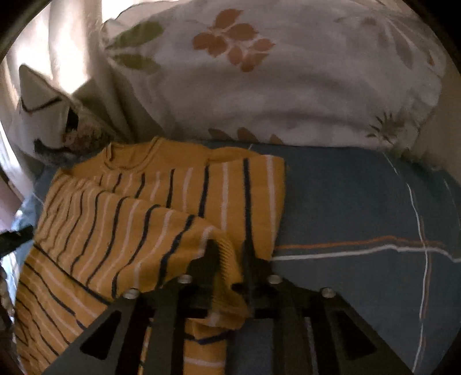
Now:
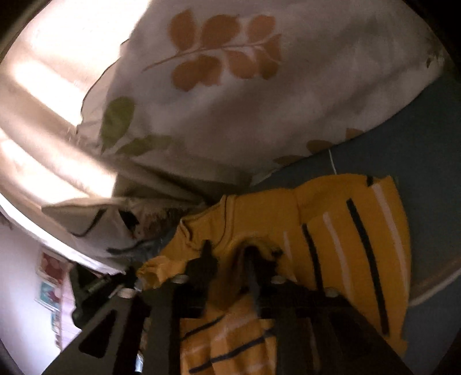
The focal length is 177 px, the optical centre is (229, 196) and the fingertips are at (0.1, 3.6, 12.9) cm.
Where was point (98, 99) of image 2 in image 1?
[143, 14]
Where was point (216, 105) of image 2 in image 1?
[204, 67]
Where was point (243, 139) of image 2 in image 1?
[200, 100]
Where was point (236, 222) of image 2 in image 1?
[156, 156]
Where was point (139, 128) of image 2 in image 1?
[147, 50]
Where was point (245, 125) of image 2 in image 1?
[209, 90]
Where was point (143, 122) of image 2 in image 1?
[154, 48]
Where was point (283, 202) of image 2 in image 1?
[199, 154]
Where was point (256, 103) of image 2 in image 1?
[226, 81]
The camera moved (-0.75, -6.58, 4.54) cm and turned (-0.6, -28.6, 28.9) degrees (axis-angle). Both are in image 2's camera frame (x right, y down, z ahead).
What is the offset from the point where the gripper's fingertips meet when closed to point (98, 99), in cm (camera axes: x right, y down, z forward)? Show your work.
Same point in image 1: (143, 14)
Lens distortion: too large to triangulate
Depth by eye ≈ 13.0 cm
Right of the camera ≈ -14.2 cm
Down from the camera ≈ -10.5 cm
From the fingertips = (right, down, depth) - fingertips = (-14.2, -10.5, 13.0) - (0.1, 3.6, 12.9) = (-14.3, -14.1, 0.1) cm
Would closing now pinch that exact spot? no
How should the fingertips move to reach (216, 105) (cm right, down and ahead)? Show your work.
Same point in image 1: (204, 67)
Lens distortion: too large to triangulate
Depth by eye ≈ 13.0 cm
Right of the camera ≈ -1.0 cm
Down from the camera ≈ -7.4 cm
From the fingertips = (right, down, depth) - fingertips = (-1.0, -7.4, 13.0) - (0.1, 3.6, 12.9) = (-1.1, -11.0, 0.1) cm
Would closing now pinch that exact spot? no
